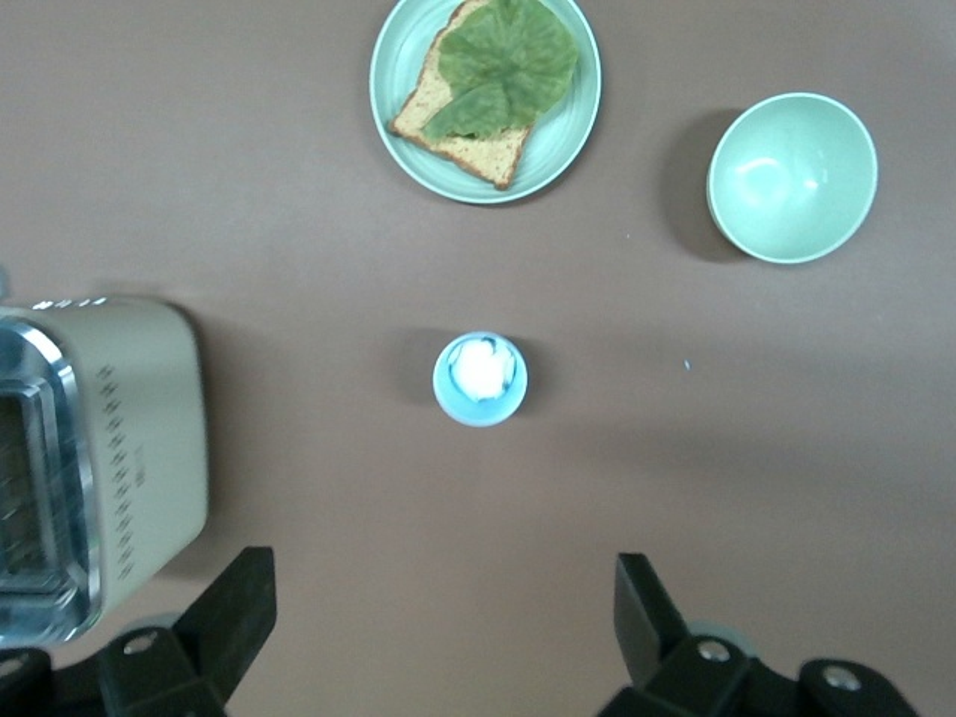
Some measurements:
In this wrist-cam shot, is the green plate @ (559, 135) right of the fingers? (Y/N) Y
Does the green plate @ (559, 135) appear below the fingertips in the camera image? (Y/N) N
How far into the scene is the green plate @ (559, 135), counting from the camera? 20.3 inches
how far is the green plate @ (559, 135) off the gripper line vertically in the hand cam 9.3 inches up
